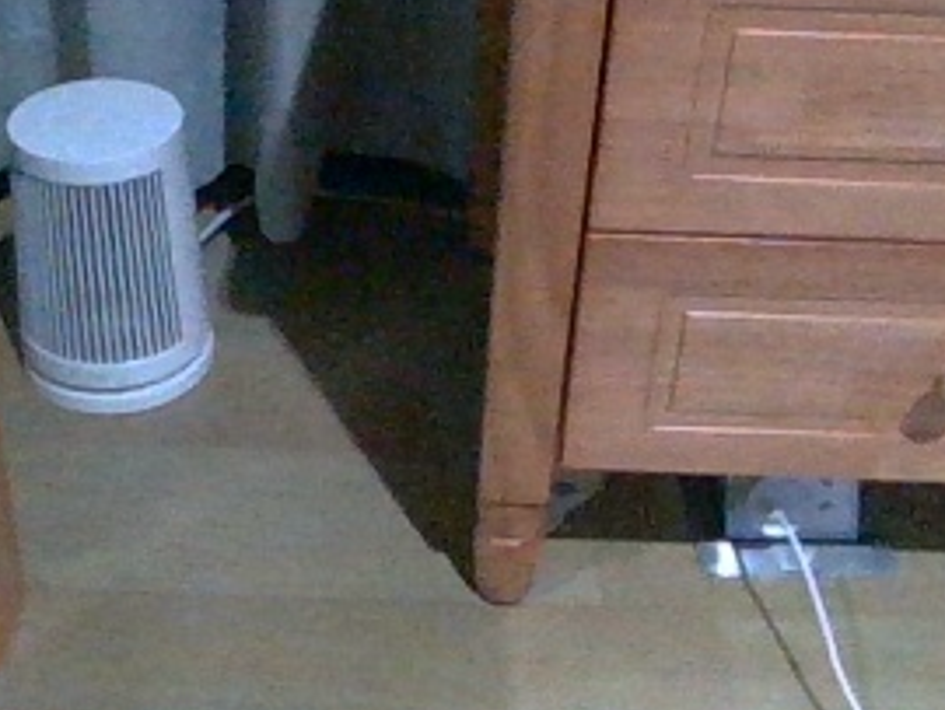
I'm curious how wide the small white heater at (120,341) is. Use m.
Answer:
That'd be about 0.118 m.
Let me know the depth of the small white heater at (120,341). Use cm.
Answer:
The small white heater at (120,341) sits about 91.7 cm away.
